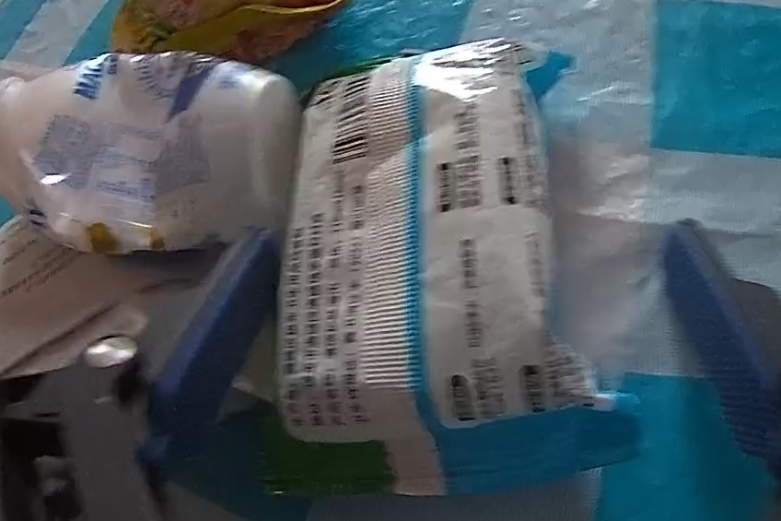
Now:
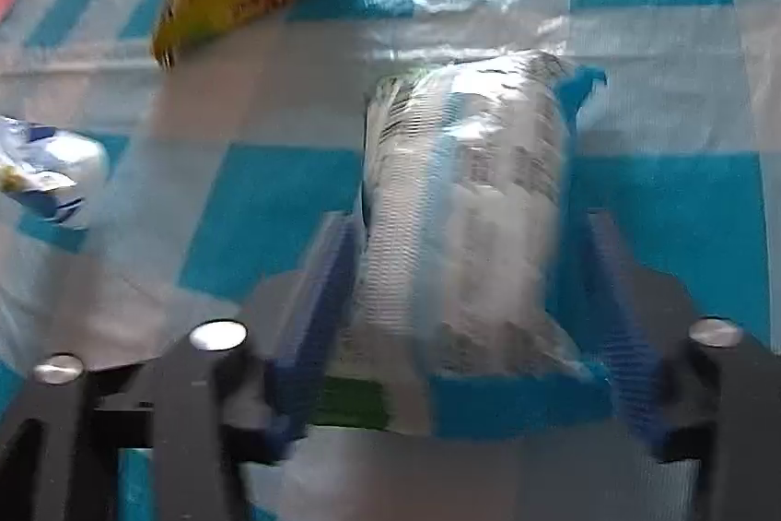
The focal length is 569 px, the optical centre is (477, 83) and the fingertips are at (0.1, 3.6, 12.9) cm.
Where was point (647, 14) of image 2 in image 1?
[753, 167]
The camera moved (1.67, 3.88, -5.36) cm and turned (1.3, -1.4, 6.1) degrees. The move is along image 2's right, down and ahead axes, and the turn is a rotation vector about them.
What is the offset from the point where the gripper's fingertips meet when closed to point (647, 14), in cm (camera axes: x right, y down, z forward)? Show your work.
In image 1: (753, 167)
Lens distortion: significant, but it mostly cancels in the depth
Corrected for the turn = (753, 167) rotated by (-1.3, 1.4, -6.1) degrees = (779, 150)
Disparity in y = 150 - 14 = 136 px
Pixels from centre = 150 - 83 = 67 px
Depth = (focal length * move down - pixels from centre * move ahead) / disparity = (569 * 3.88 - 67 * (-5.36)) / 136 = (2207.72 - (-359.12)) / 136 = 2566.84 / 136 = 18.9 cm
Right of the camera ~ 5.9 cm
Down from the camera ~ -2.4 cm
Offset = (right, down, depth) - fingertips = (5.9, -2.4, 18.9) - (0.1, 3.6, 12.9) = (5.8, -6.0, 6.0) cm
Is that point where the fingertips would close? no
